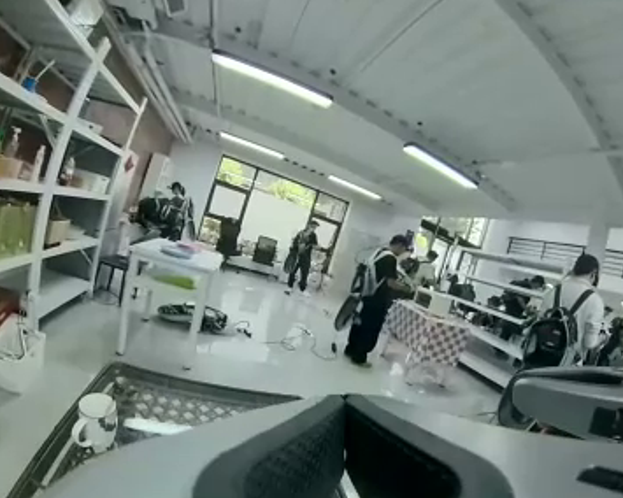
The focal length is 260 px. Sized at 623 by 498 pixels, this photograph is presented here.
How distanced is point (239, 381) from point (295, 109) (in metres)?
3.470

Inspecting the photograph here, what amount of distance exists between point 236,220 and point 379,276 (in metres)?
3.179

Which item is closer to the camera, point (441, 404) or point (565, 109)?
point (565, 109)

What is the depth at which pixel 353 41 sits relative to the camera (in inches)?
78.00

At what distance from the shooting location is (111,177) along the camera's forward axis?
222.2 cm

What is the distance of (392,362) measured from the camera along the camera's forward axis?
119.27 inches

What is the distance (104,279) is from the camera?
2.613 m

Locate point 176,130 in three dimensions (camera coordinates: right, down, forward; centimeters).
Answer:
(-261.3, -228.0, 469.7)

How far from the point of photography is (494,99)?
1.920m

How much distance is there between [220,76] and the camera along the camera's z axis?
3192mm

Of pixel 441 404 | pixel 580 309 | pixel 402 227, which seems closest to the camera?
pixel 580 309

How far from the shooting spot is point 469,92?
1.997 meters

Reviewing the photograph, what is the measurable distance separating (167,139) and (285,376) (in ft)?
17.076

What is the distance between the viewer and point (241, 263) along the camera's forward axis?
494.0 cm

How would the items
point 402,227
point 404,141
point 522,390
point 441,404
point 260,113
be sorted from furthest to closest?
point 402,227 > point 260,113 > point 404,141 > point 441,404 > point 522,390

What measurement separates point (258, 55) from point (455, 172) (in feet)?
8.521

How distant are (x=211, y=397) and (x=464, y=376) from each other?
3623mm

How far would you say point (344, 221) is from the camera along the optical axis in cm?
483.4

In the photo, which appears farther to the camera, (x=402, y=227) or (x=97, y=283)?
(x=402, y=227)

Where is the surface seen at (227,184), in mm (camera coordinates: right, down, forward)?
(-1580, -1202, 4872)

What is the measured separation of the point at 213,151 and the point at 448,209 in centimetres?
456.4

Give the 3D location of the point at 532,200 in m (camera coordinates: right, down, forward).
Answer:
(3.482, -0.830, 3.374)
